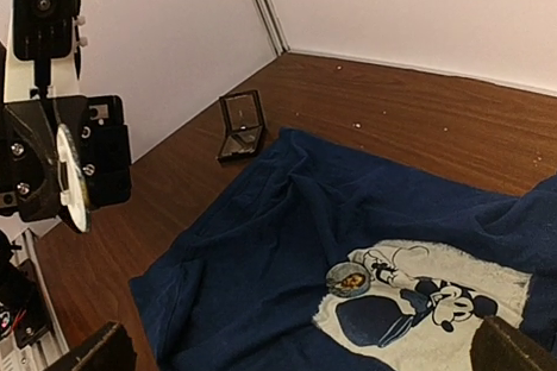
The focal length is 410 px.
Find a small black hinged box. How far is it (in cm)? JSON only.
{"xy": [241, 125], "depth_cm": 70.8}
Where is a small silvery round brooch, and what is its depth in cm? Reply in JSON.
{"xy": [348, 277], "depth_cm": 37.3}
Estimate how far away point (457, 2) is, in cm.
59.1
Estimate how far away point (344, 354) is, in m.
0.32
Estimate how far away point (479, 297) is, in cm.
30.9
